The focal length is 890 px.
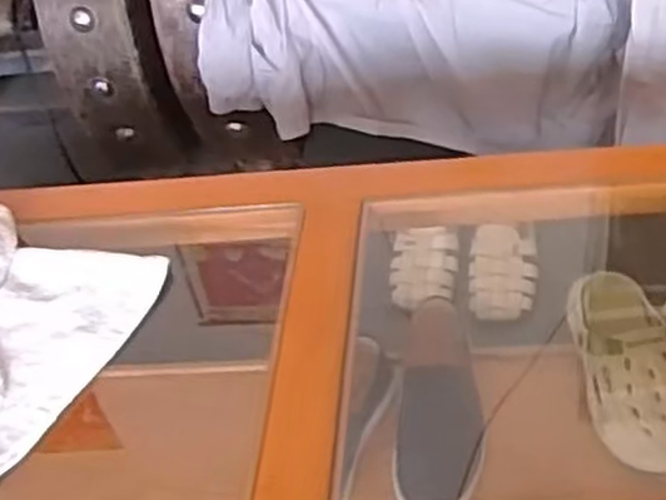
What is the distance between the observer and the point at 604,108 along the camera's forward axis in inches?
51.20

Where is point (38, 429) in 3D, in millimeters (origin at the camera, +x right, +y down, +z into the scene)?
(-220, 135, 707)

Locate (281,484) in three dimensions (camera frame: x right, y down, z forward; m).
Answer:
(-0.033, 0.162, 0.633)

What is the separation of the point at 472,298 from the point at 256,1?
1.631 ft

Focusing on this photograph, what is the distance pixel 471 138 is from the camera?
1.36m

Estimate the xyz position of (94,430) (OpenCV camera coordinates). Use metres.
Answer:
(-0.282, 0.216, 1.118)

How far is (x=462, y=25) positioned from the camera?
1209 millimetres

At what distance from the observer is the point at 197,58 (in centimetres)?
127.9

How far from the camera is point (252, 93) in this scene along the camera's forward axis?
1.29 m

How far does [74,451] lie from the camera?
1.10m

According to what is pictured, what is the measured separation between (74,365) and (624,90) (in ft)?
2.62

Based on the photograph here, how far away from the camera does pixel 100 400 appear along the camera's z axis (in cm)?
111.8

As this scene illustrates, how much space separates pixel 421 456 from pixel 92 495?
15.39 inches

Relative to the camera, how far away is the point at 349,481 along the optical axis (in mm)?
972

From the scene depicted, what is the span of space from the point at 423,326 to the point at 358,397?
4.59 inches

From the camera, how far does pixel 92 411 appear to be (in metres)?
1.12
